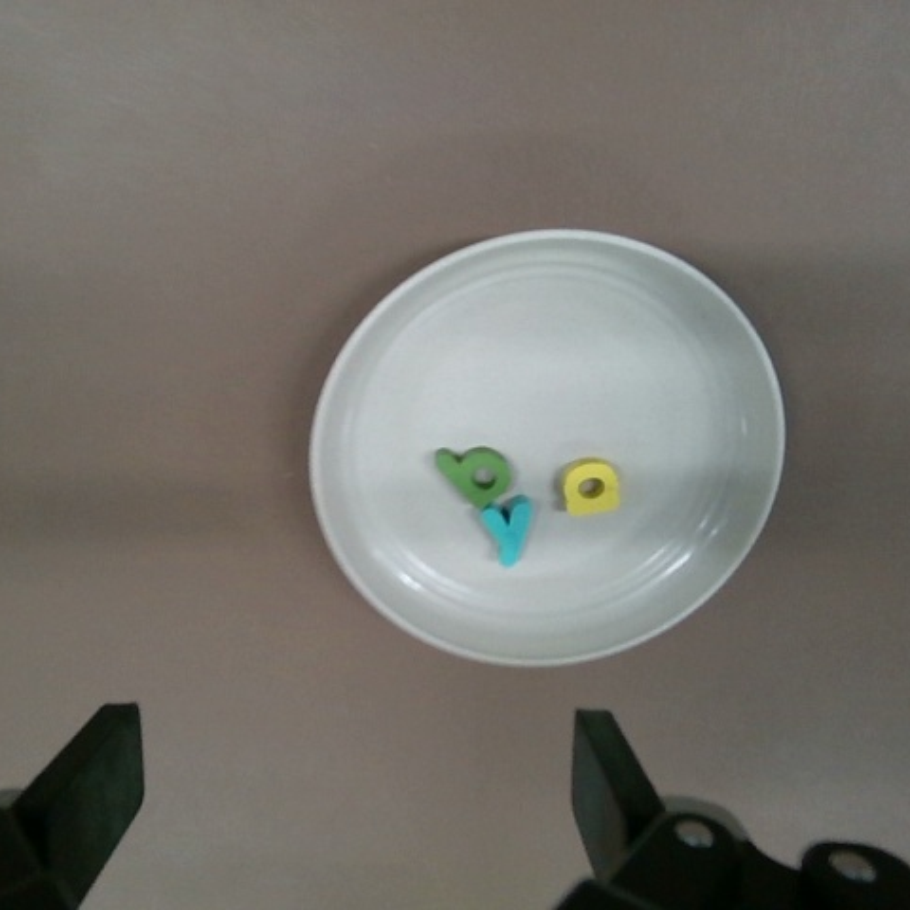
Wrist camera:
1. What's the camera's distance to the beige plate in mm? Digits only.
303
2. Could you estimate how far the dark green letter seen at [474, 473] is from the camera in mm? Digits only.
333
3. the beige plate, width
[mm] Digits only.
198
4. depth from camera for the yellow letter seen at [588, 488]
[mm] Digits only.
337
